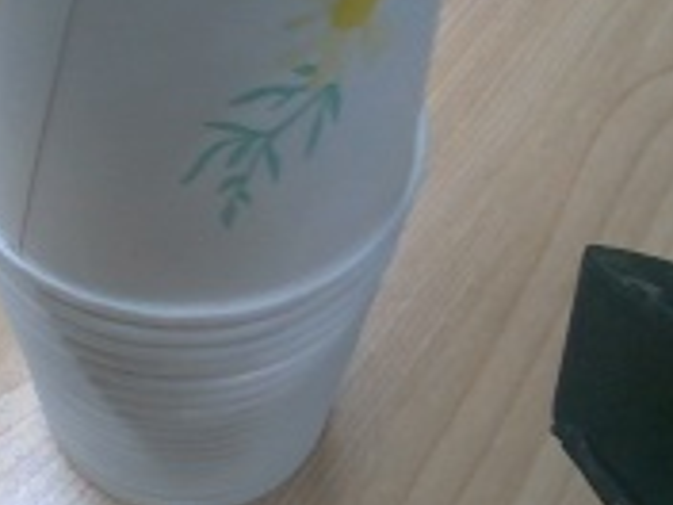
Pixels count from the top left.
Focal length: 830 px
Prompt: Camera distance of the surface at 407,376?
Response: 21.6 centimetres

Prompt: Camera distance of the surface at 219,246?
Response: 10.1 centimetres

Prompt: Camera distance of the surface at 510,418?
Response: 21.5 centimetres

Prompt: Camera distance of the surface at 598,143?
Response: 26.9 centimetres

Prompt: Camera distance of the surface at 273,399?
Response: 14.3 centimetres

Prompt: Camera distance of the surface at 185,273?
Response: 10.3 centimetres

